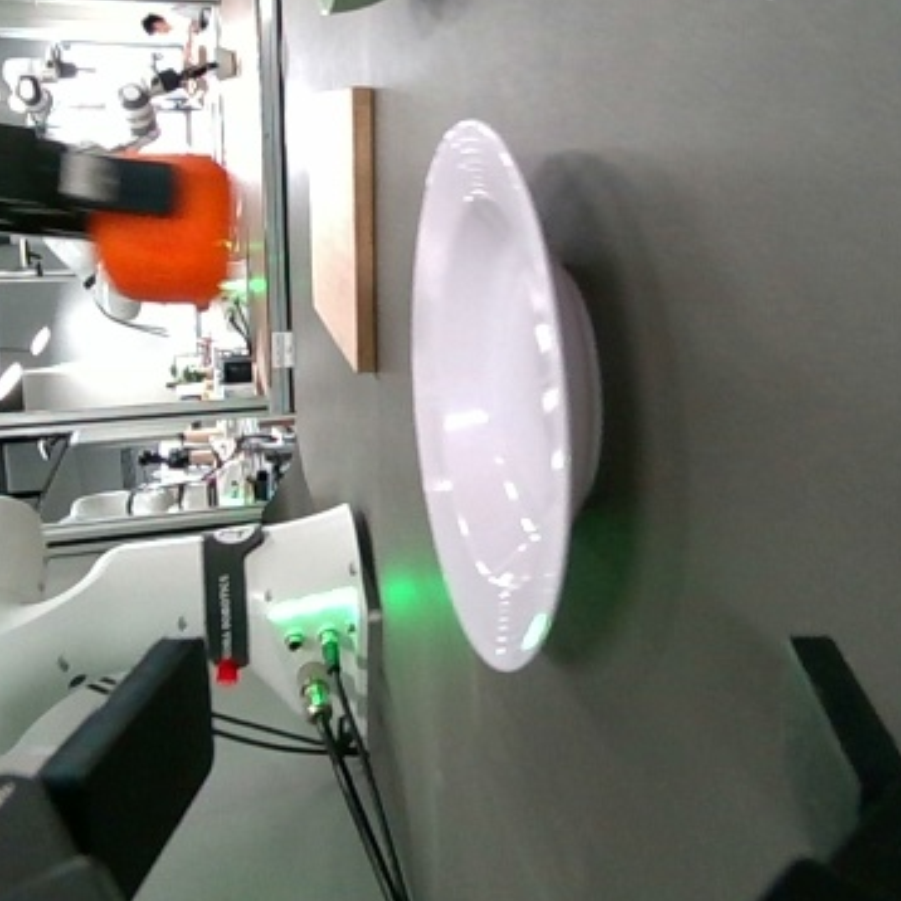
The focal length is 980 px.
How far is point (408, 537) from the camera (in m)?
0.71
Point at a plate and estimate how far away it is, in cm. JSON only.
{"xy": [497, 398], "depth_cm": 44.6}
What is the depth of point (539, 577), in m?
0.35
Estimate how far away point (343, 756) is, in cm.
89.5
